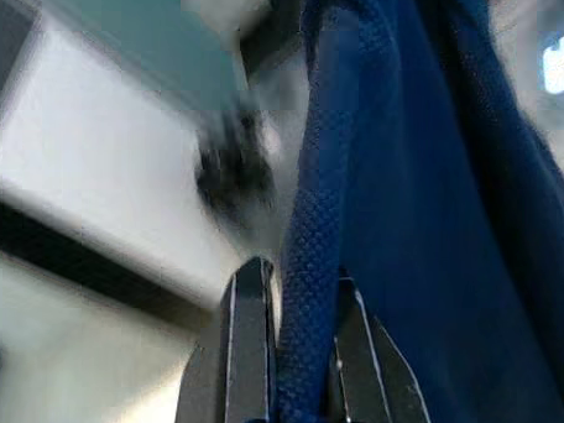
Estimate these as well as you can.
How far apart are the surface at (316, 419) and the surface at (298, 358) in real space, point to point?
Answer: 0.9 centimetres
I'd like the distance from the camera to the surface at (316, 419).
A: 2.0 centimetres
B: 3.8 centimetres
C: 1.1 centimetres
D: 6.9 centimetres
Answer: D
The surface at (377, 356) is less than 10 centimetres from camera, true?
A: Yes
B: No
Answer: A
Which sits in front relative to the camera, the surface at (504, 78) or the surface at (298, 358)?
A: the surface at (504, 78)
B: the surface at (298, 358)
Answer: B
how far away is the surface at (339, 165) from the camera in this shot
A: 5.6 centimetres
B: 8.0 centimetres
C: 4.0 centimetres
Answer: B
Any idea how far the surface at (504, 78) is from the surface at (365, 83)?
A: 2.7 centimetres
B: 0.6 centimetres
C: 1.2 centimetres
D: 6.0 centimetres
Answer: D
